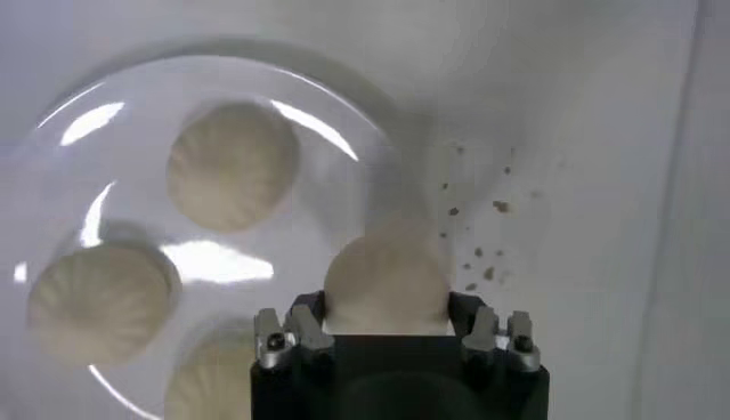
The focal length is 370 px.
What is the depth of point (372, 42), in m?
0.317
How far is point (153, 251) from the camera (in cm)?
30.2
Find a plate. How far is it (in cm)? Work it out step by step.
Position in the image: (87, 199)
Endpoints: (71, 97), (247, 319)
Size in pixels = sqrt((247 - 71)^2 + (319 - 97)^2) = 283 px
Physical size ≈ 21.3 cm
Depth = focal length * physical size / size in pixels = 370 * 21.3 / 283 = 27.8 cm
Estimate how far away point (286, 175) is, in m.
0.309
